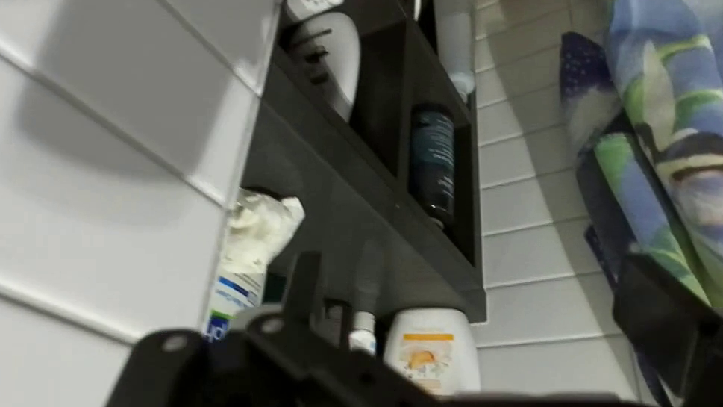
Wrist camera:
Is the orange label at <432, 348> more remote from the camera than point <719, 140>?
yes
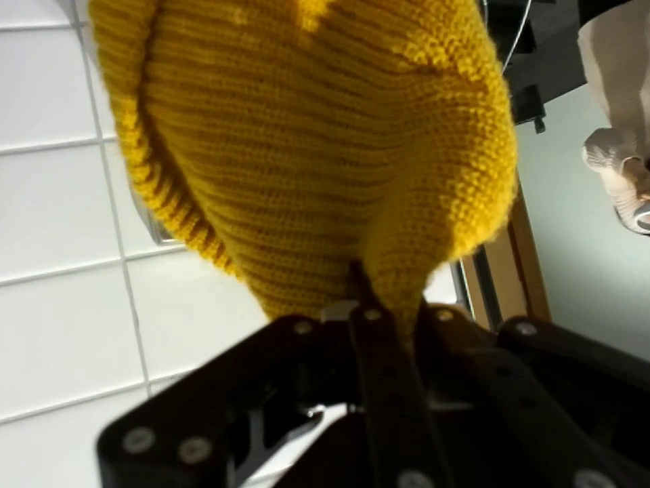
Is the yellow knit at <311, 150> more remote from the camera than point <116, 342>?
no
